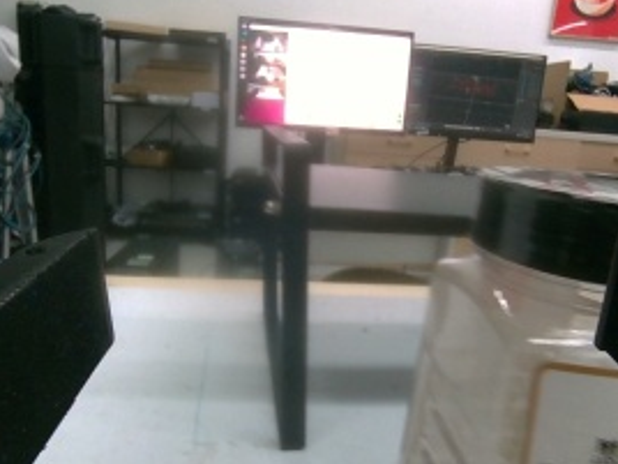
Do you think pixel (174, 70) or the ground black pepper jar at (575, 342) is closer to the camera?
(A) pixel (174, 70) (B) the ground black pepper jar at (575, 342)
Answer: (B) the ground black pepper jar at (575, 342)
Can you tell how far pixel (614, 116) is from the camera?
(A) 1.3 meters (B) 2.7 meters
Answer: (B) 2.7 meters
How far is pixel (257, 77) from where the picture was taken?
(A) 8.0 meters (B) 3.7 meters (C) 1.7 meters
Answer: (C) 1.7 meters
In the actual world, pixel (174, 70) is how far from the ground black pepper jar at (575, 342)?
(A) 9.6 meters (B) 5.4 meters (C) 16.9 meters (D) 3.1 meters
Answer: (D) 3.1 meters
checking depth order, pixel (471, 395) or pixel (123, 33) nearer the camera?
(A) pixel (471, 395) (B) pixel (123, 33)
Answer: (A) pixel (471, 395)
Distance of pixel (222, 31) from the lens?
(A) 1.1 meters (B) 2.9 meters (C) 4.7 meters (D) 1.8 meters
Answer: (B) 2.9 meters
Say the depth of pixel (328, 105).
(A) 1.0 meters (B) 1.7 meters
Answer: (B) 1.7 meters
